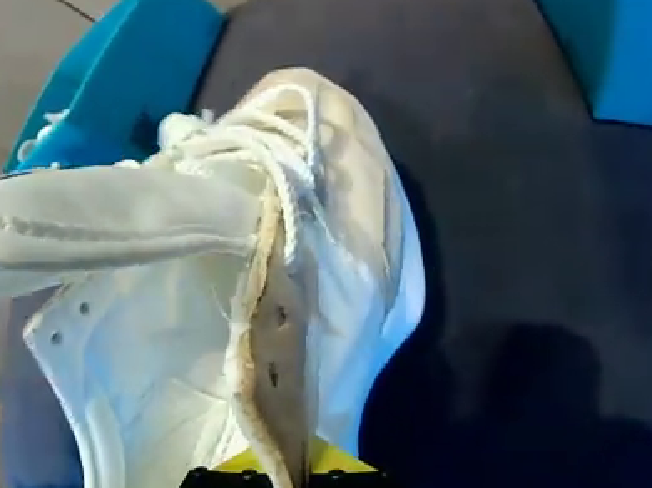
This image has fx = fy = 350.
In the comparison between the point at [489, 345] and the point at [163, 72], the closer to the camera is the point at [489, 345].
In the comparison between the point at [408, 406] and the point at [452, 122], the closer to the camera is the point at [408, 406].
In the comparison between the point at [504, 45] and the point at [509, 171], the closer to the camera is the point at [509, 171].
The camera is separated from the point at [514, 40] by 23.6 cm.
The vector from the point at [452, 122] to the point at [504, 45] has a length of 10.4 cm.
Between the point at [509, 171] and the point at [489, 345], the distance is 11.2 cm.
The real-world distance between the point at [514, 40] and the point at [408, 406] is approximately 30.1 cm.
